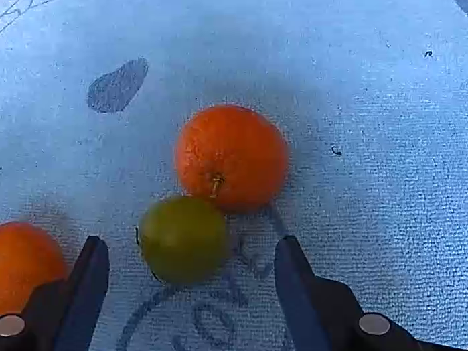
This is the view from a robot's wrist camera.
To grasp the green fruit @ x=179, y=232, the gripper must open about 1.1 in.
Width-wise, the orange fruit @ x=231, y=159 comes in at 1.5 in.
The depth of the green fruit @ x=179, y=232 is 4.9 in.
